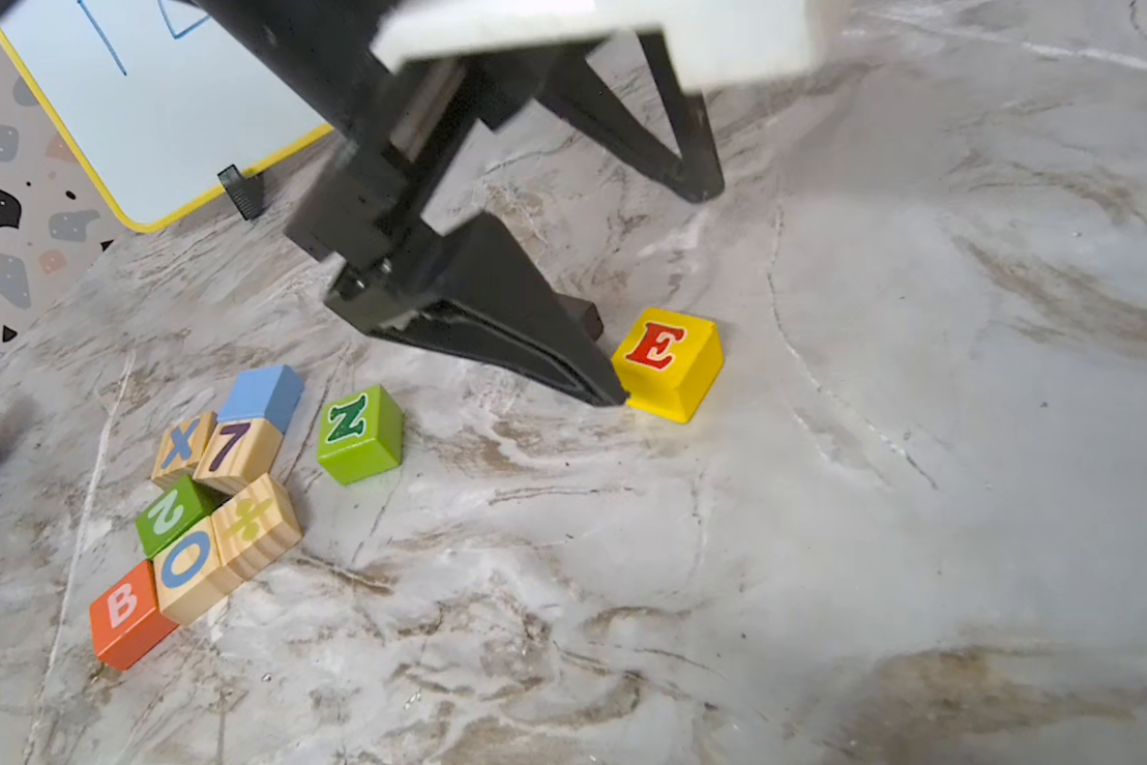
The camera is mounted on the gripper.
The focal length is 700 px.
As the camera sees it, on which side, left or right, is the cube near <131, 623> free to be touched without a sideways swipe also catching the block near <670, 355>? left
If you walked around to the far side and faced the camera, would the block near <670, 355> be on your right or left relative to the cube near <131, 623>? left
